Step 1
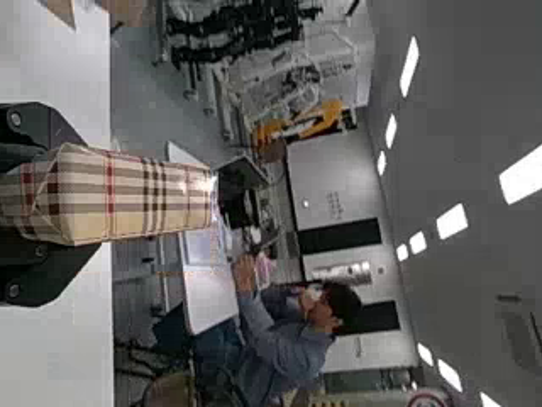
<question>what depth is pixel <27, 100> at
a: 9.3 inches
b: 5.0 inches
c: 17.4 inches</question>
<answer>c</answer>
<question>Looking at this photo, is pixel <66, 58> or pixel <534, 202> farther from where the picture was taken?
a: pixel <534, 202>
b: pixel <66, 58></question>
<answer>a</answer>
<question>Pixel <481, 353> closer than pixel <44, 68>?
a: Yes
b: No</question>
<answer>b</answer>
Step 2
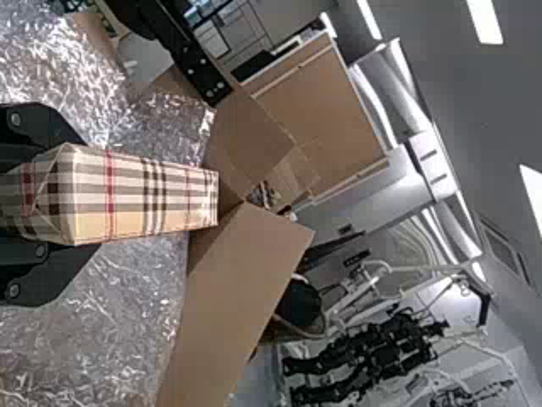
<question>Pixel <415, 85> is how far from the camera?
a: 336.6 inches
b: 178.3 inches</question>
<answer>b</answer>
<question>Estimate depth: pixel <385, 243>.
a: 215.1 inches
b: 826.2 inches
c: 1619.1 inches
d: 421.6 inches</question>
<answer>a</answer>
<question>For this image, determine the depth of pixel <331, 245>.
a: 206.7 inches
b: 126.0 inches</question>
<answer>a</answer>
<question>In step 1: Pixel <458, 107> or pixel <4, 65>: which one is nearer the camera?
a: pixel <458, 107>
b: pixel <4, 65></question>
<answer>b</answer>
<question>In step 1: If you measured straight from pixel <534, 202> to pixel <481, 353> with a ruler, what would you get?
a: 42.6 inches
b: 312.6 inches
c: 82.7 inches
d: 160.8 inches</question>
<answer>c</answer>
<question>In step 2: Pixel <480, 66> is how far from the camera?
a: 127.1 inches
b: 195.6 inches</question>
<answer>a</answer>
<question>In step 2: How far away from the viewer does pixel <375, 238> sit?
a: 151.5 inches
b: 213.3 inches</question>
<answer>b</answer>
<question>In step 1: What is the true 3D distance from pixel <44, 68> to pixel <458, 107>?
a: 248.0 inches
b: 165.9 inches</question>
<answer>b</answer>
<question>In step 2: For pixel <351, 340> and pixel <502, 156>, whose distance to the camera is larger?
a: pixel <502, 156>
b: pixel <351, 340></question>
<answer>a</answer>
